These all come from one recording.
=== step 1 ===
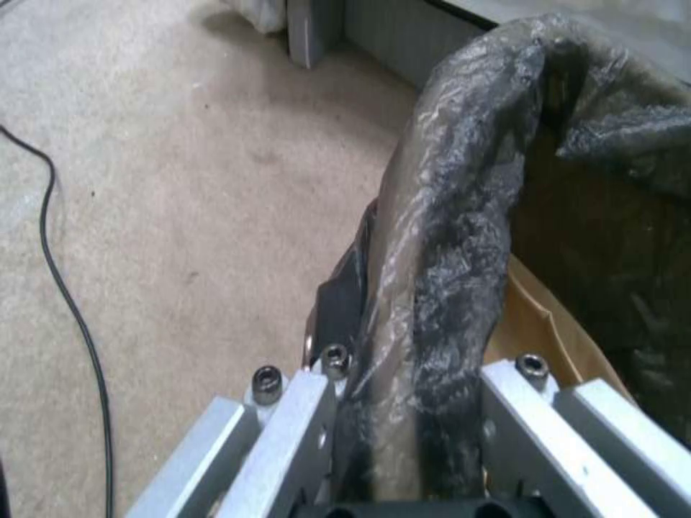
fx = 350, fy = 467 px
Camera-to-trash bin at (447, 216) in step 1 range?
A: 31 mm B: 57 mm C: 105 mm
C
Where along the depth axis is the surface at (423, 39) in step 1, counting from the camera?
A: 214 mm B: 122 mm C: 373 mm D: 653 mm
D
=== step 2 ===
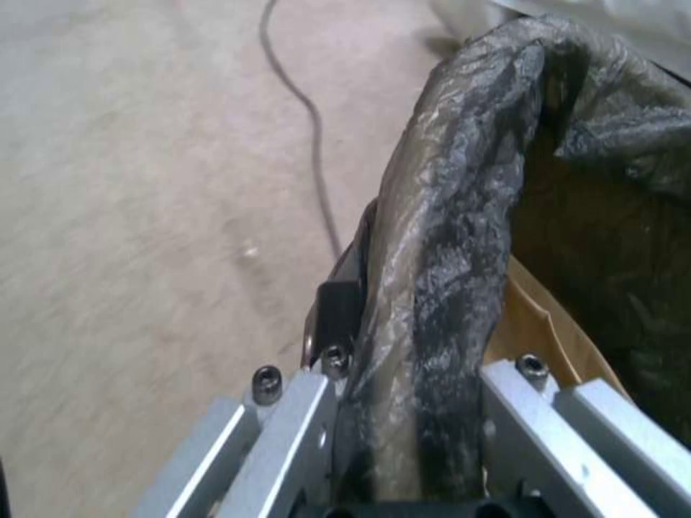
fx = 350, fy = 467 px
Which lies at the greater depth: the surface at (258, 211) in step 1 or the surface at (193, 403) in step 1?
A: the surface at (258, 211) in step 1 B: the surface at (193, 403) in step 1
A
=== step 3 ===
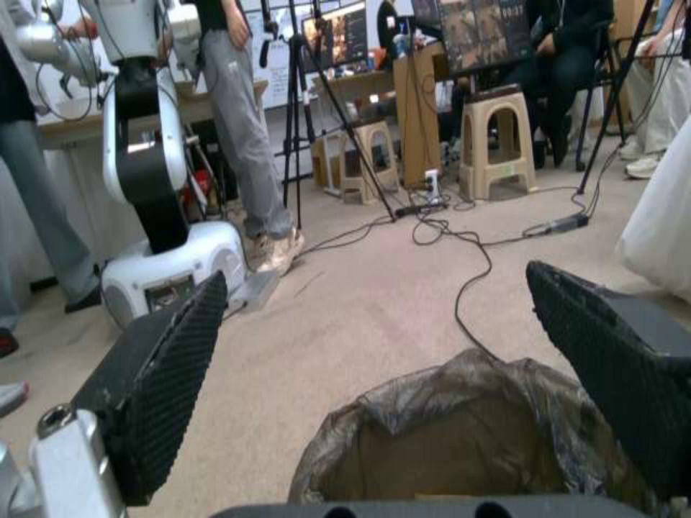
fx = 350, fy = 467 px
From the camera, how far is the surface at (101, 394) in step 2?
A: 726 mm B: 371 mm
B
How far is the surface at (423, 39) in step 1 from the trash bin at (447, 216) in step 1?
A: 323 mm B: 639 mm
B
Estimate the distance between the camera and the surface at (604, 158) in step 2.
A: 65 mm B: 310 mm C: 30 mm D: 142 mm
D
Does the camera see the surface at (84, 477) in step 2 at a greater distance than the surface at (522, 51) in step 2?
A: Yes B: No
A
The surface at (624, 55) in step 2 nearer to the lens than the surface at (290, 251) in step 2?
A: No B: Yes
B
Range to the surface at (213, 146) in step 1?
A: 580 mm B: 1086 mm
A
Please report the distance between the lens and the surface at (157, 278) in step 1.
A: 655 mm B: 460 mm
B
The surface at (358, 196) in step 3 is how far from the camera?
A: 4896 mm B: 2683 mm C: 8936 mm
B
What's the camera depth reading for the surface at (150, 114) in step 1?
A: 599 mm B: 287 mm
A
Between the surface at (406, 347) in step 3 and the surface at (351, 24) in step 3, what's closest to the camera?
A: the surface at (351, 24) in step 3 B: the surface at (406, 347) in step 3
B
